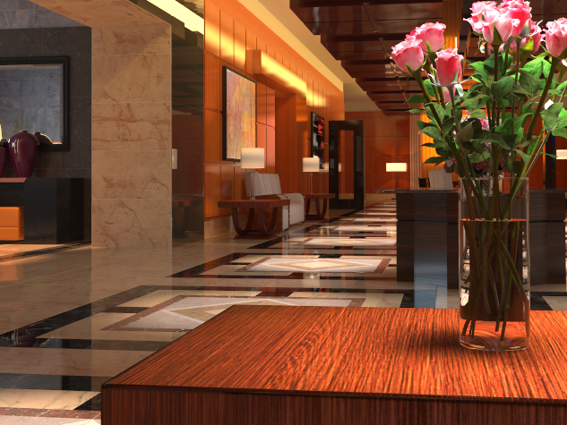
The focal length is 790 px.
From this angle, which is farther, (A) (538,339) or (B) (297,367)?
(A) (538,339)

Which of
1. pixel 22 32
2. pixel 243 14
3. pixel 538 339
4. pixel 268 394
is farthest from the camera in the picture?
pixel 243 14

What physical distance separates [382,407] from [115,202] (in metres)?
9.18

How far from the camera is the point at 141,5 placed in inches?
345

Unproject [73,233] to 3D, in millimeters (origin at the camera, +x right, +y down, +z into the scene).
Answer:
(-2824, 281, 10870)

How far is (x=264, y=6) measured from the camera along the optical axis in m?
15.2

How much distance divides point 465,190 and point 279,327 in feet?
1.55

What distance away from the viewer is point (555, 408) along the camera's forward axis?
3.35 feet

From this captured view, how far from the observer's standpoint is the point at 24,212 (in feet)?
34.5

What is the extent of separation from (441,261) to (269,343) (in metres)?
4.85

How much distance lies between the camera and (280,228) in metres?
12.1

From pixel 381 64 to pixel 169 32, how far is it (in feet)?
25.8

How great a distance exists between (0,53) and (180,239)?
12.9 feet

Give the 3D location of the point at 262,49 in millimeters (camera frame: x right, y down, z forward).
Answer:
(-404, -3061, 14790)

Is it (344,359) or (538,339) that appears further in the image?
(538,339)

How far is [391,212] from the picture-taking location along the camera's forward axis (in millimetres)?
19753

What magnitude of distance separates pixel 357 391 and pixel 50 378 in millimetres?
2594

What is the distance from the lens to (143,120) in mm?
9855

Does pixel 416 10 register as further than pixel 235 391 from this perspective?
Yes

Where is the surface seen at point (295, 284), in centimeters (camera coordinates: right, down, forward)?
(9, 56, 625)

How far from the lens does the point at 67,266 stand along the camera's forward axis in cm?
780

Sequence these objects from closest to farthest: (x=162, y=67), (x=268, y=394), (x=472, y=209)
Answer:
(x=268, y=394) < (x=472, y=209) < (x=162, y=67)

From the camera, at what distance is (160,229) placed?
9.87m
